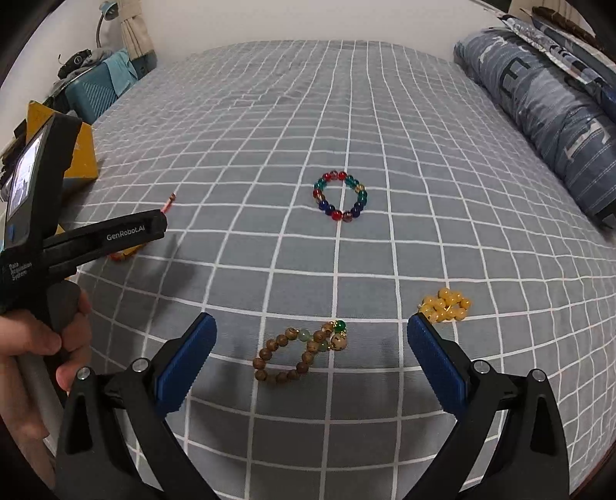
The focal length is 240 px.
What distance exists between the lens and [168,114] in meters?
0.43

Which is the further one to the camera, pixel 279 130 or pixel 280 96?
pixel 280 96

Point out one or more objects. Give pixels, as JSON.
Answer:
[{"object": "wooden bead bracelet", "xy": [297, 354]}]

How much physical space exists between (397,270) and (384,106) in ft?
1.30

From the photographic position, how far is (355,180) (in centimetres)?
24.9

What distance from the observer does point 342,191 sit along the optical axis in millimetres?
246

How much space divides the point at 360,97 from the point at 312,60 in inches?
13.41

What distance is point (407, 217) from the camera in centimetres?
22.4

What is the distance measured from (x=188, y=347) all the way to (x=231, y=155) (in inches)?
10.89

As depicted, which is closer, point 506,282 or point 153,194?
point 506,282

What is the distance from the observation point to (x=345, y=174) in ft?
0.84

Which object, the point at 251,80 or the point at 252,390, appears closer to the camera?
the point at 252,390

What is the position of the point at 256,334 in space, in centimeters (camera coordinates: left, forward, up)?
(4.1, 15.7, -6.0)

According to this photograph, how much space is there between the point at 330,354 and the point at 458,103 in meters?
0.69

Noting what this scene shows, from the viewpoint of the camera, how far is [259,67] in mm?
578

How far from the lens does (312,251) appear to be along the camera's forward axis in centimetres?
19.8

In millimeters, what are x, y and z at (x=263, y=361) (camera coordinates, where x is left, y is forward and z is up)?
(34, 144, -74)

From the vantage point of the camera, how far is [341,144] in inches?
12.04
